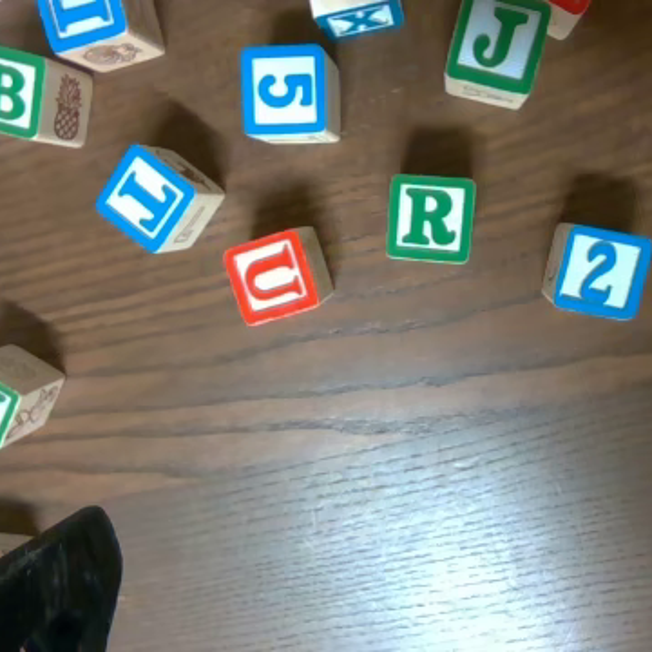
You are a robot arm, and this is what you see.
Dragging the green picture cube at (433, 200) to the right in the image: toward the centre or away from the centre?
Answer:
away from the centre
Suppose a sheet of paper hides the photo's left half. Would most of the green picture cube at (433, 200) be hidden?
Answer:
no
